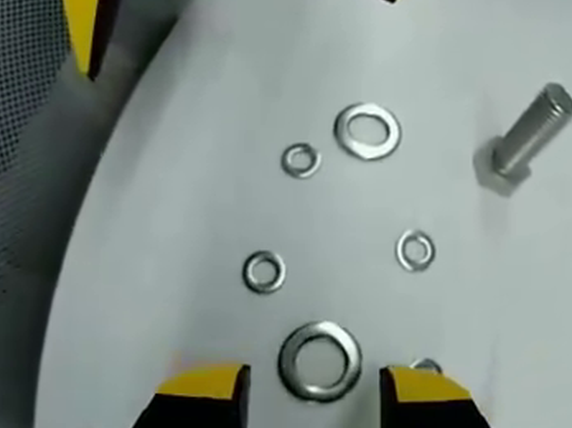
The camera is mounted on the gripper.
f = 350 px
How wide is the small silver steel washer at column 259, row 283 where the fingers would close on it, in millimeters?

approx. 18 millimeters

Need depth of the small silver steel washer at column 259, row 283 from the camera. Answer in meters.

approx. 0.15 meters

